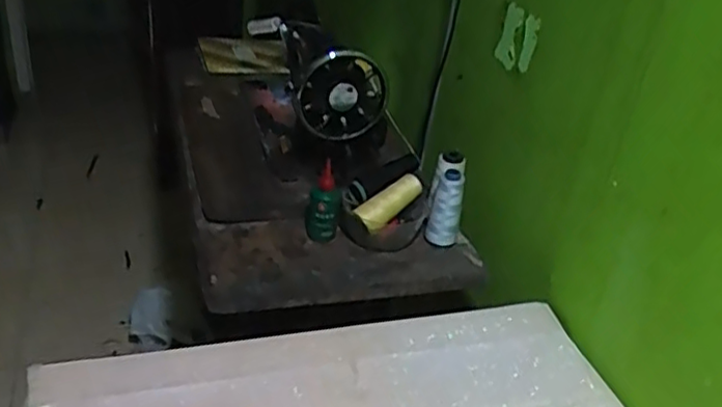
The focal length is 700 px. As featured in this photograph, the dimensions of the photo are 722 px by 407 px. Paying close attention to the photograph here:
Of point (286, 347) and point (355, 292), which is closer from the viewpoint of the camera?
point (286, 347)

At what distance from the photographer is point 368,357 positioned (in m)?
0.795

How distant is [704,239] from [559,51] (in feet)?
1.121

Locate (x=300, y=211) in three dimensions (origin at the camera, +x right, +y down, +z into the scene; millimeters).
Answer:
(-90, 12, 1041)

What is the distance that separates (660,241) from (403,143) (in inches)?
21.54

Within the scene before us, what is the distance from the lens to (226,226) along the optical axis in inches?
39.66

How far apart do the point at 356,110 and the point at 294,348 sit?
415 millimetres

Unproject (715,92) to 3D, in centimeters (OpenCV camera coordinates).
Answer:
(33.0, -10.3, 65.0)

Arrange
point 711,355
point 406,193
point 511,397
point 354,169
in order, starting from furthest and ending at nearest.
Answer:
point 354,169
point 406,193
point 511,397
point 711,355

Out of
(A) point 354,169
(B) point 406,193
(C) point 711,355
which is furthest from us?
(A) point 354,169

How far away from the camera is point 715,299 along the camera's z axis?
662mm

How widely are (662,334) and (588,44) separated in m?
0.347

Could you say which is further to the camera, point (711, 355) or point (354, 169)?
point (354, 169)

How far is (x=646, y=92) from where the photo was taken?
0.734 metres

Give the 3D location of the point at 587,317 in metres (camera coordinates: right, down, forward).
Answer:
(0.275, 0.138, 0.848)

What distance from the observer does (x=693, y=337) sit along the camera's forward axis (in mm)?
690

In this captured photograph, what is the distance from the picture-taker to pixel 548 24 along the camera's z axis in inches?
36.56

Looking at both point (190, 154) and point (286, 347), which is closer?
point (286, 347)

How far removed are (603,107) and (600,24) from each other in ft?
0.313

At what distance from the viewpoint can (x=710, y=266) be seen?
66.9cm

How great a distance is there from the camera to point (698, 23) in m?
0.664

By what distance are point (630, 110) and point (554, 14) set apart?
0.707ft

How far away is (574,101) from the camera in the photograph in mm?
880
